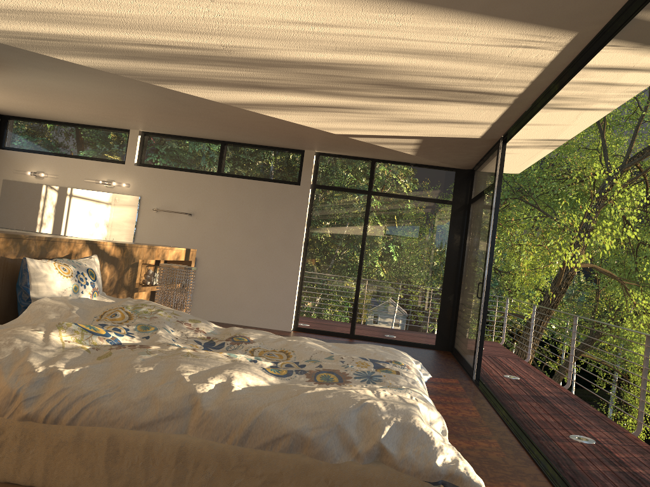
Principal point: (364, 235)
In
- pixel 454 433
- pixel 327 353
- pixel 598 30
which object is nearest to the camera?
pixel 327 353

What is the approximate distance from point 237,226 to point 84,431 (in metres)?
6.10

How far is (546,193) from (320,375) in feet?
48.4

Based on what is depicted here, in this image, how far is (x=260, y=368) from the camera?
2111 millimetres

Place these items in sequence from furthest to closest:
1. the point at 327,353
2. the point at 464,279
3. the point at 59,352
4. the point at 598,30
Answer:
the point at 464,279 > the point at 598,30 > the point at 327,353 > the point at 59,352

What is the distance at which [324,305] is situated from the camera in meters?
7.66

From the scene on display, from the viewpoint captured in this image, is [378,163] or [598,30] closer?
[598,30]

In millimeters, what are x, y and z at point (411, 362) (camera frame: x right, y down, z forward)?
(240, 657, 2892)

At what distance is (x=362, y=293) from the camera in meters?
7.65

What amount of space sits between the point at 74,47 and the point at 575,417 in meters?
4.43

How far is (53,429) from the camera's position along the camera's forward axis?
1661mm

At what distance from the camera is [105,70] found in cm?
347

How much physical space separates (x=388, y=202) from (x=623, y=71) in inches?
165

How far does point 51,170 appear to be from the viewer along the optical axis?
778cm

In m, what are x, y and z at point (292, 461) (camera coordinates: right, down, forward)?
(-0.21, 0.66, 1.63)

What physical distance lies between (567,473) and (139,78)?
355cm

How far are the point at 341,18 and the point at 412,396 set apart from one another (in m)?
1.89

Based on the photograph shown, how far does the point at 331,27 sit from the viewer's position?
2953 mm

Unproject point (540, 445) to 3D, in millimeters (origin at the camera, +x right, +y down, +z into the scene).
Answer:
(1148, 1374, 3660)

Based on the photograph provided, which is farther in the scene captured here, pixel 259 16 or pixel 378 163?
pixel 378 163

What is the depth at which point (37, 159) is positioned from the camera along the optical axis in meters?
7.79

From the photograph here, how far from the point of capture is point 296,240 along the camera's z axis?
7.61 metres

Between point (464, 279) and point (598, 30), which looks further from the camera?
point (464, 279)
